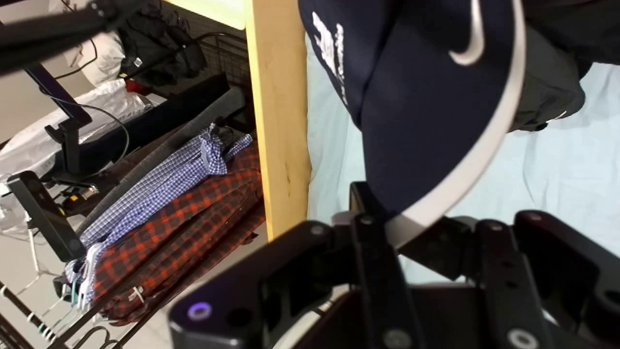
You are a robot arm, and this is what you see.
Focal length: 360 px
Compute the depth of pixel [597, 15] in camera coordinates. 39 cm
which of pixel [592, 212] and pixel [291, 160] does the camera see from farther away Pixel [291, 160]
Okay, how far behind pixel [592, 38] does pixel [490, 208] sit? 29 cm
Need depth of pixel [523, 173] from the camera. 62 cm
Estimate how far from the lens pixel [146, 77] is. 219 cm
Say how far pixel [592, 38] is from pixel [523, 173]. 27 cm
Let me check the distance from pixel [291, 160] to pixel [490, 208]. 43 cm
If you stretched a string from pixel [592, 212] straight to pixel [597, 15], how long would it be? 35 cm
